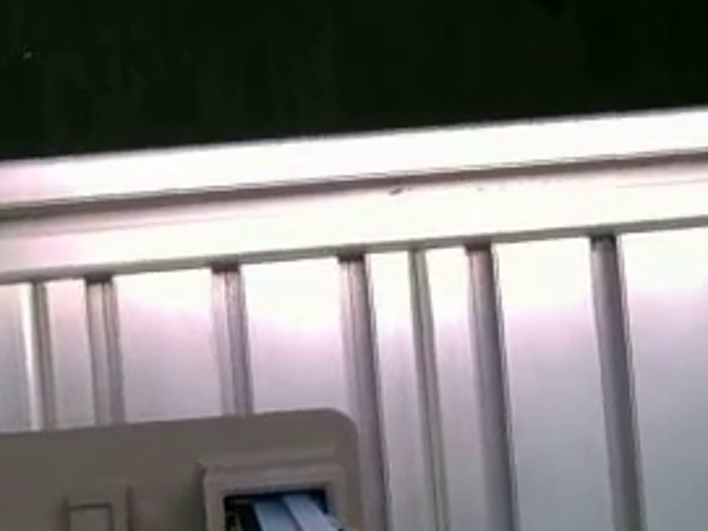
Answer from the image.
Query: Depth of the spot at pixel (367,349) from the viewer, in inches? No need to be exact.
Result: It's 13 in away.
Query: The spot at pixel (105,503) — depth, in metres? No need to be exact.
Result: The depth is 0.29 m.
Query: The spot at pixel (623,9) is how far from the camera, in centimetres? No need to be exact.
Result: I'd estimate 117 cm.
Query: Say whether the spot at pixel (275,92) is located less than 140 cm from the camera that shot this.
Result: yes
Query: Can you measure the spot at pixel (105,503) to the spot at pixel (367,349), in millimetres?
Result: About 93 mm.
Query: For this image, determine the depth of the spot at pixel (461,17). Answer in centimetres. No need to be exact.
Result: 114 cm, roughly.
